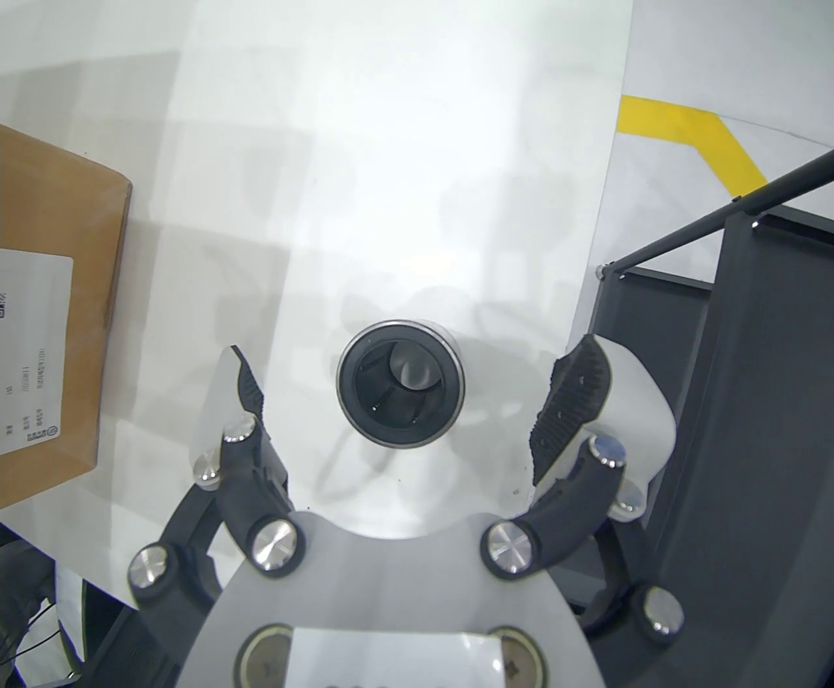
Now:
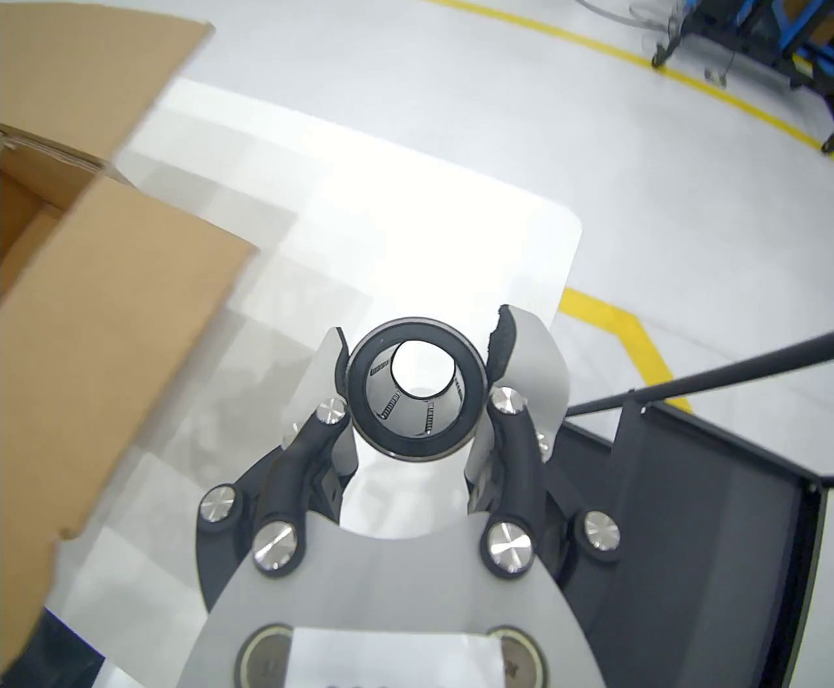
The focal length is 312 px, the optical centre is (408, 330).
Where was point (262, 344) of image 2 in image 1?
[188, 252]
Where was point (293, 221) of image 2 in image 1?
[176, 65]
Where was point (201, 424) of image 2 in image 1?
[160, 372]
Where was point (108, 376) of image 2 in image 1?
out of view
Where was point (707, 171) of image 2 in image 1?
out of view
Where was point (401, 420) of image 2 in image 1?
moved
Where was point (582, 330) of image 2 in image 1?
[645, 150]
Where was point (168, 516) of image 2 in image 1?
[167, 479]
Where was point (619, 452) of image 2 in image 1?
[723, 287]
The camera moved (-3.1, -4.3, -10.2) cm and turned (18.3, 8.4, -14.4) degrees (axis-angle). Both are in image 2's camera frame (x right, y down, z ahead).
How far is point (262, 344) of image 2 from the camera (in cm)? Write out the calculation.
Same point in image 1: (188, 252)
Lens distortion: small
Without the rotation = (188, 252) rotated by (-18.3, -8.4, 14.4) degrees = (144, 288)
Disparity in x = 144 - 262 = -118 px
Pixels from centre = 144 - 408 = -264 px
Depth = (focal length * move right - pixels from centre * move ahead) / disparity = (312 * (-3.1) - (-264) * (-10.2)) / (-118) = (-967.2 - 2692.8) / (-118) = -3660 / (-118) = 31.0 cm
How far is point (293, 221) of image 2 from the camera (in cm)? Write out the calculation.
Same point in image 1: (176, 65)
Lens distortion: too large to triangulate
Depth by eye ≈ 34.5 cm
